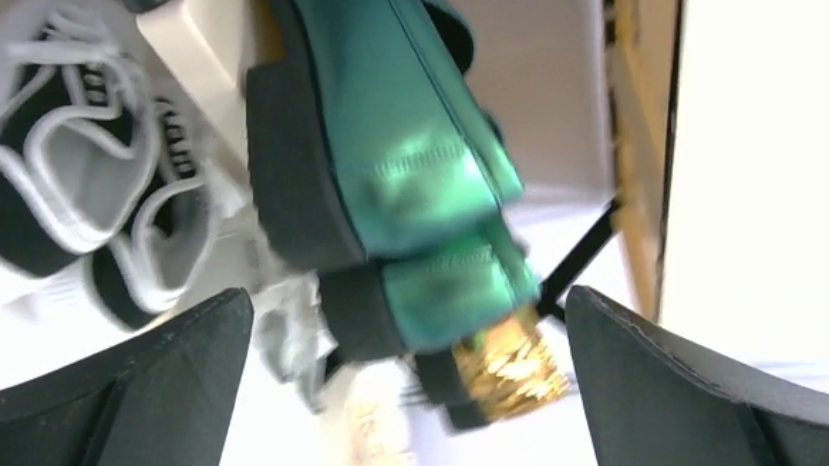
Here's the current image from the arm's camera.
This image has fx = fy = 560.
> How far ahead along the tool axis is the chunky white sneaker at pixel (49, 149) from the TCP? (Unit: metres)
roughly 0.139 metres
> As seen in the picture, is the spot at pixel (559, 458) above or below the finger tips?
below
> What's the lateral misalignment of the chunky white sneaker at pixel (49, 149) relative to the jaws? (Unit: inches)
7.6 inches to the left
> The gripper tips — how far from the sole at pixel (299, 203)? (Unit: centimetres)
roughly 9.2 centimetres
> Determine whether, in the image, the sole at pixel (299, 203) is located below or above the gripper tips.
above
